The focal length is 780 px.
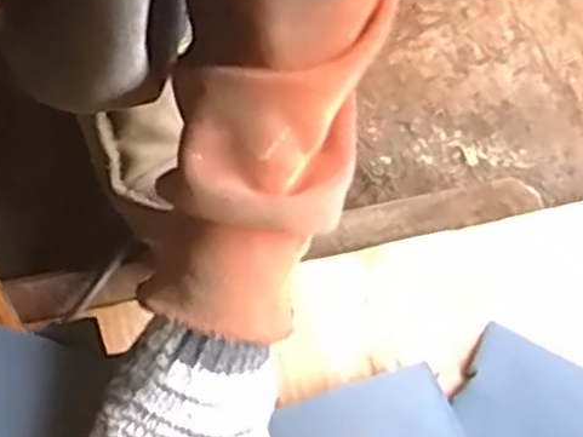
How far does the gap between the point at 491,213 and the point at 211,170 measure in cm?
25.9

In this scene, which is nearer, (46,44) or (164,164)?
(46,44)

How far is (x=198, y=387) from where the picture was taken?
0.326 meters

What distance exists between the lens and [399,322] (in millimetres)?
476

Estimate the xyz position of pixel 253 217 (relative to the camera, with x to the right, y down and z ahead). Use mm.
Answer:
(-15, 0, 313)

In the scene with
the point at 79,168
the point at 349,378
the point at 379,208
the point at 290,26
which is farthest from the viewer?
the point at 79,168

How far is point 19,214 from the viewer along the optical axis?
54.4 centimetres

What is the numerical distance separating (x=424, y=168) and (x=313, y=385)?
0.180 m

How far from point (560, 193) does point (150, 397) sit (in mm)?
346

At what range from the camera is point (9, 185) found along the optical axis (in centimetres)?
55.1

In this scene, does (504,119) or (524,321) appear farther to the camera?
(504,119)

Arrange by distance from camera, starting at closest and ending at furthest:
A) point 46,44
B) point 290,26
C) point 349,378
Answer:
point 290,26 → point 46,44 → point 349,378

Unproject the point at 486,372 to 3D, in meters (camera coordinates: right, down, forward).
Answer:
(0.117, 0.093, 0.470)

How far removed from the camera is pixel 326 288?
48.1cm

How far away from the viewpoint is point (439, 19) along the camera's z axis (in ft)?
1.950

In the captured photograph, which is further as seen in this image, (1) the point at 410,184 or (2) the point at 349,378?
(1) the point at 410,184

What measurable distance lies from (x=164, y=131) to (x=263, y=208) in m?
0.174

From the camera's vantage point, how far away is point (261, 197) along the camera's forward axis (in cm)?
31.4

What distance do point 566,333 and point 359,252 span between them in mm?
136

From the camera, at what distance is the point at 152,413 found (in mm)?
324

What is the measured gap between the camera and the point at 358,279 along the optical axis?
1.593 feet

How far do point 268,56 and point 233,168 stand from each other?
0.150 feet

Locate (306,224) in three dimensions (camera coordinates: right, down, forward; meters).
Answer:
(0.006, 0.003, 0.321)
